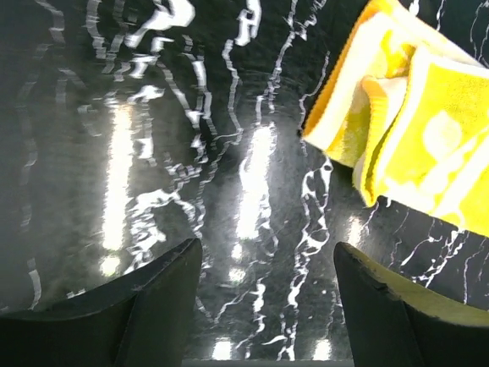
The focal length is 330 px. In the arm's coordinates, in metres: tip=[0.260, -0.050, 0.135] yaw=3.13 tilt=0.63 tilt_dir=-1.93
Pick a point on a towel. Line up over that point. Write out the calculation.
Towel: at (435, 130)
Going straight down, the gripper lands at: (231, 187)
Gap right in the image ≈ 0.161 m
Gap up in the image ≈ 0.047 m
Image right, in the arm's axes = (cos(yaw), sin(yaw)) = (cos(3.13), sin(3.13)) = (-1.000, 0.012)
Image up, in the arm's axes = (-sin(yaw), cos(yaw)) = (-0.012, -1.000)
Move = gap right × image right + gap up × image up = 0.161 × (-1.000, 0.012) + 0.047 × (-0.012, -1.000) = (-0.162, -0.045) m
New position = tip + move = (0.260, -0.050) + (-0.162, -0.045) = (0.098, -0.095) m
Length of the move = √((-0.162)² + (-0.045)²) = 0.168 m
Already lined up (within 0.02 m)? 0.168 ≥ 0.02, so no
